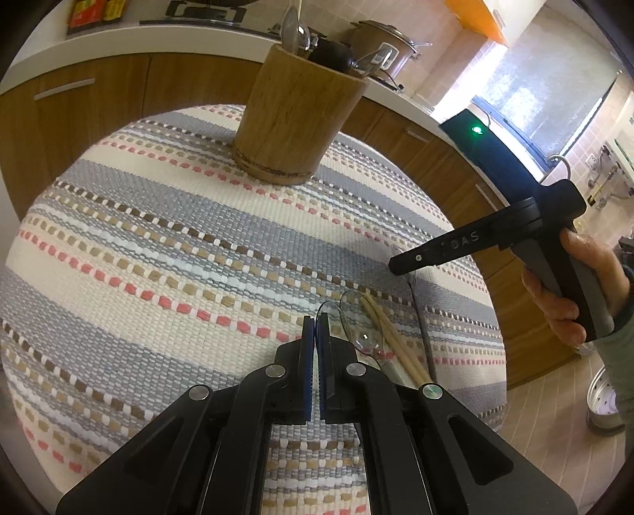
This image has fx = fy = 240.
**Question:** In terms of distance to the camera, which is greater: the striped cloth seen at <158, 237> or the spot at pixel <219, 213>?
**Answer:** spot at pixel <219, 213>

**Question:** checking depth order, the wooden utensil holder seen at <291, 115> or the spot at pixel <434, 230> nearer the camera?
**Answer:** wooden utensil holder seen at <291, 115>

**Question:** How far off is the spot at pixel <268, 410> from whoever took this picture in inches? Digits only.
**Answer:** 2.6

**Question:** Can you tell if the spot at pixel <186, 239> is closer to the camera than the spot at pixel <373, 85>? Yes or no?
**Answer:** Yes.

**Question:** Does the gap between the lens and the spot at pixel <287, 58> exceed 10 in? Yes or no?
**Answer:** No.

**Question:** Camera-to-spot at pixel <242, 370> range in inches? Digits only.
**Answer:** 5.1

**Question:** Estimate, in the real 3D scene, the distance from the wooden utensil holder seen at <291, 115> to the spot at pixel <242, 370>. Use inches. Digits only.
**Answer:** 7.4

